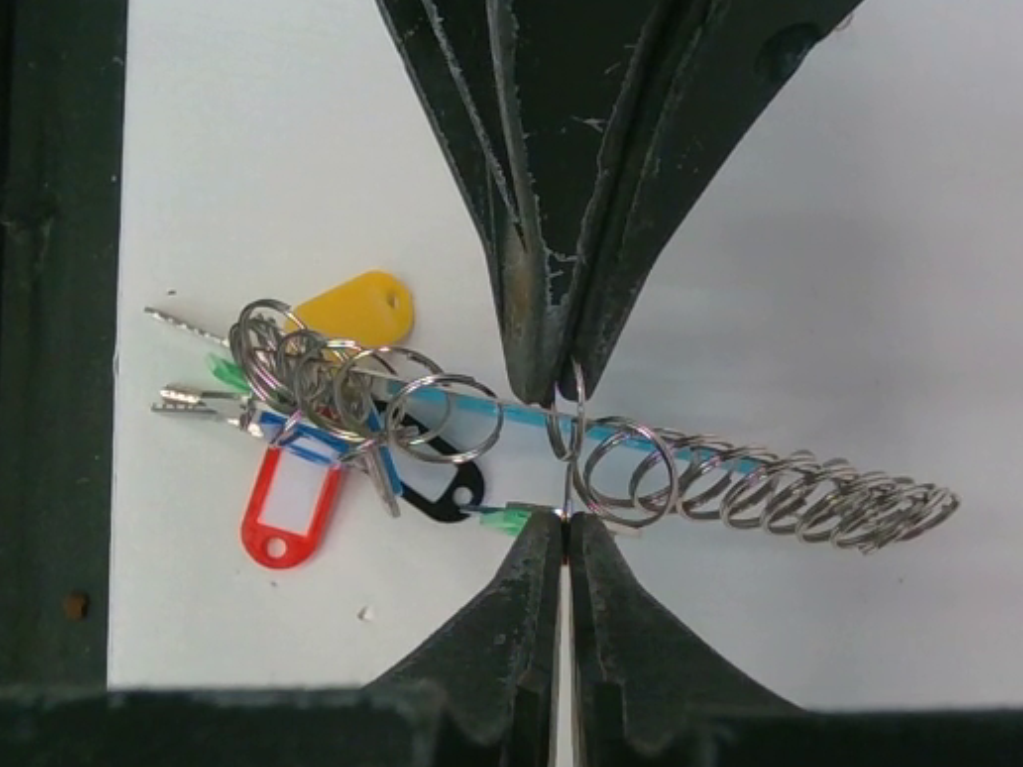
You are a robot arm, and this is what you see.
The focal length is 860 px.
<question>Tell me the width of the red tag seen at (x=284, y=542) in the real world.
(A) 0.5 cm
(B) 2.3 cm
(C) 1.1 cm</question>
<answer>B</answer>
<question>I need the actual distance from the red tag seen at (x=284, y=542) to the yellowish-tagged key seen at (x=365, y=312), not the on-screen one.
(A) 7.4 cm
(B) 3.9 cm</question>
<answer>A</answer>
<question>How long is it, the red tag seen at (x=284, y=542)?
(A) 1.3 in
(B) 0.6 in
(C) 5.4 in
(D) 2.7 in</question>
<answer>A</answer>
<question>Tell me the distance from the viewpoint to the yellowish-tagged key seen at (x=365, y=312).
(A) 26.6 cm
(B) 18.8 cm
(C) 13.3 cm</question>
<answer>A</answer>
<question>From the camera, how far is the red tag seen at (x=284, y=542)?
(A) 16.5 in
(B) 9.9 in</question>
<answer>B</answer>
